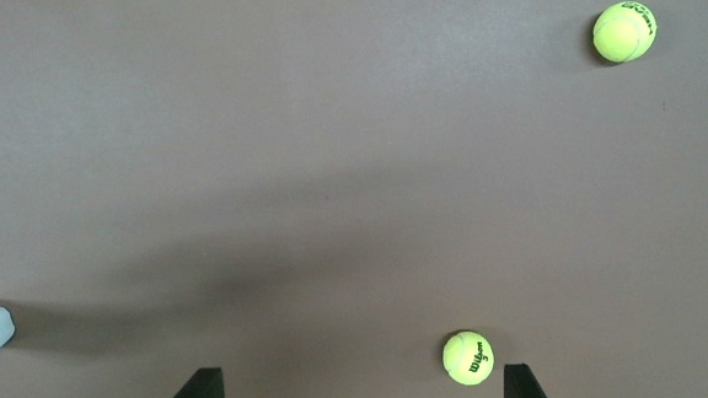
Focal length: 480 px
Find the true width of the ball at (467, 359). 68 millimetres
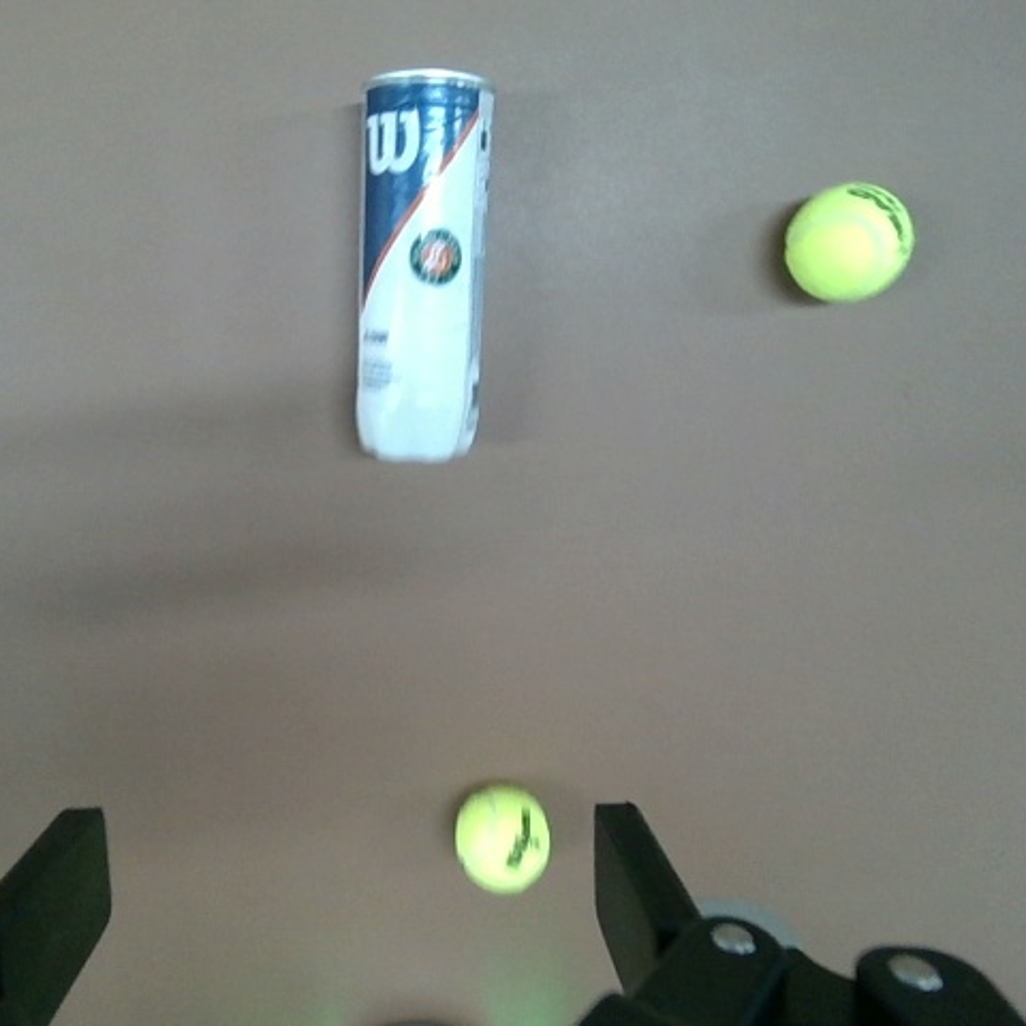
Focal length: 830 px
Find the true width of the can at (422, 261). 69 millimetres
